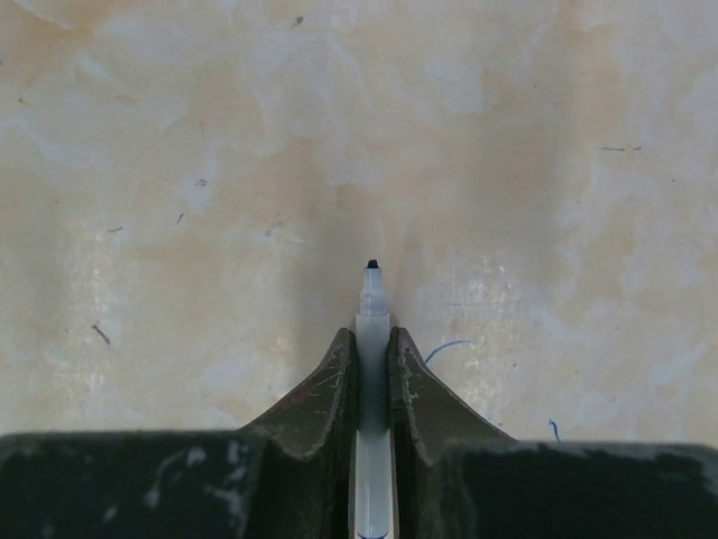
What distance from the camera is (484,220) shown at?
14.7 cm

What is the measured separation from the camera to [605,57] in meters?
0.14

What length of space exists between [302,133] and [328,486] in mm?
104

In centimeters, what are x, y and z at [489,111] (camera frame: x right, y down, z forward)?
(3.9, -4.7, 14.3)

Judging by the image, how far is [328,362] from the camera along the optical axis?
114 millimetres

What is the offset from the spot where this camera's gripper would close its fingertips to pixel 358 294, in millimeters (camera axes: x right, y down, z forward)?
(-6, -14, 2)

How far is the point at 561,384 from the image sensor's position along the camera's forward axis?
153mm

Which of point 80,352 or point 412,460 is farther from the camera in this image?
point 80,352

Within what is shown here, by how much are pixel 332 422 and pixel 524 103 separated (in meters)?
0.11

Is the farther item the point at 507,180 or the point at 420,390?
the point at 507,180

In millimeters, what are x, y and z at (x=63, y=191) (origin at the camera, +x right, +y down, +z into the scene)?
(-86, -23, 147)

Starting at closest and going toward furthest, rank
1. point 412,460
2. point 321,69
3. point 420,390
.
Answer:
1. point 412,460
2. point 420,390
3. point 321,69

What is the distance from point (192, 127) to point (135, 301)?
2.16 inches

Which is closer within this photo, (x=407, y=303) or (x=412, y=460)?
(x=412, y=460)

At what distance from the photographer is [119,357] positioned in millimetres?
153

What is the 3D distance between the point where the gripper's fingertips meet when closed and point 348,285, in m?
0.02

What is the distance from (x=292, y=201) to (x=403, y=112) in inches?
1.66

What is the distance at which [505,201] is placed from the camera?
146 millimetres

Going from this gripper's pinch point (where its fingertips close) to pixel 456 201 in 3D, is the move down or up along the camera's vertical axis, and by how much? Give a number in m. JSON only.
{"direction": "up", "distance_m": 0.042}

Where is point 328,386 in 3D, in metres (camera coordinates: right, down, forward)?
(-0.006, 0.023, 0.097)

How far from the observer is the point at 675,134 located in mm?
143

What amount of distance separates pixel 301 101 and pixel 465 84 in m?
0.05

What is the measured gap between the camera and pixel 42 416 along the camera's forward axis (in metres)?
0.16

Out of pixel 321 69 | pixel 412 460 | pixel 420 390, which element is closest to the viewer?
pixel 412 460

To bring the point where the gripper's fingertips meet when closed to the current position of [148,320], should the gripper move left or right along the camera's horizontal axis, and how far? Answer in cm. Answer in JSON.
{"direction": "left", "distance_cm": 7.0}

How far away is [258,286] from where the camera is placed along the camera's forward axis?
0.15 m

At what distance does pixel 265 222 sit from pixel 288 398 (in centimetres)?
6.8
